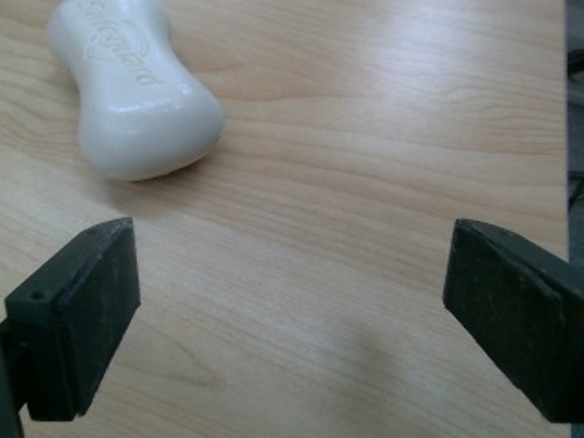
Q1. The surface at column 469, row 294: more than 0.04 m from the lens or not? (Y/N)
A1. Y.

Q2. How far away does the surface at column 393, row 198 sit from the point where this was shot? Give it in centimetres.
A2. 15.4 cm from the camera.

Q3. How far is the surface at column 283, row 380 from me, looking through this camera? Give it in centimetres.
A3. Estimated at 11.8 cm.

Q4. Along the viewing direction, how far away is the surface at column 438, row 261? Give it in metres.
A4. Estimated at 0.143 m.

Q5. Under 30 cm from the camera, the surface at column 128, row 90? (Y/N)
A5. Y.

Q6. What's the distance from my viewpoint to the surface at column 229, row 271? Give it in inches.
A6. Looks like 5.2 in.

